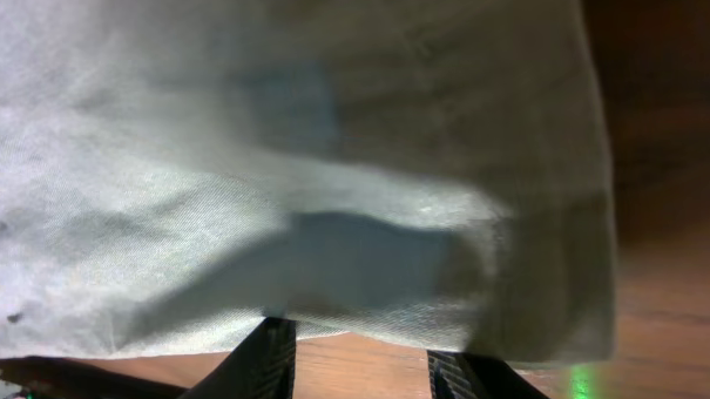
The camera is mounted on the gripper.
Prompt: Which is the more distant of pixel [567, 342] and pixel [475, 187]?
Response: Pixel [567, 342].

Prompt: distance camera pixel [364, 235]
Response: 83 mm.

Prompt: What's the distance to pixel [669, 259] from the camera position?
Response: 64 mm.

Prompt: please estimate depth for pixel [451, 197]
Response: 68 mm.

